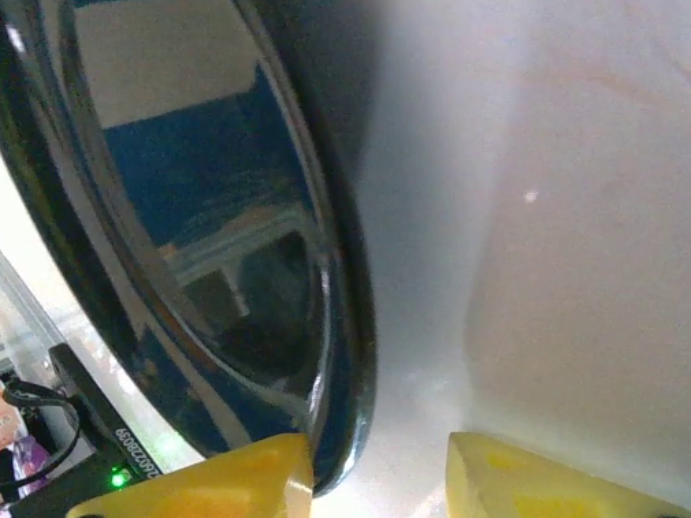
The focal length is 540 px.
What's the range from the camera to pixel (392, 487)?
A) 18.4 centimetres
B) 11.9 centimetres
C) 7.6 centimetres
B)
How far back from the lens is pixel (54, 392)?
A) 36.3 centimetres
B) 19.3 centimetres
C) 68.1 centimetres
A)
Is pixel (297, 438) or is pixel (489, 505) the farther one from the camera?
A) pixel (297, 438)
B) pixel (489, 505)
A)
